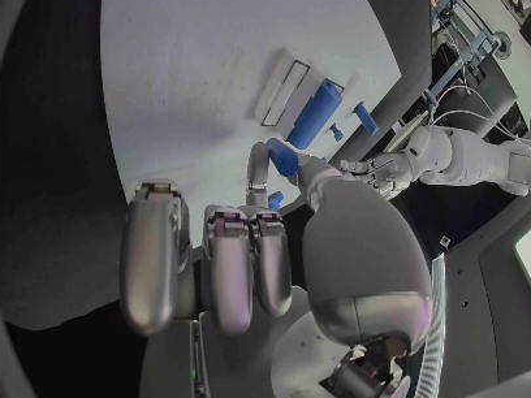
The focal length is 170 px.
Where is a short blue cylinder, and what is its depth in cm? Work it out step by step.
Pixel: (326, 100)
Opposite edges: (305, 107), (324, 122)
Apparent size = √((324 - 305)² + (122 - 107)²) = 24 px
Physical size ≈ 2.2 cm
Distance from the camera = focal length · physical size / apparent size = 170 · 2.2 / 24 = 15.6 cm
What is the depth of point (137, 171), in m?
0.103
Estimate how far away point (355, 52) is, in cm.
15.7
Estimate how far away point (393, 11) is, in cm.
13.2
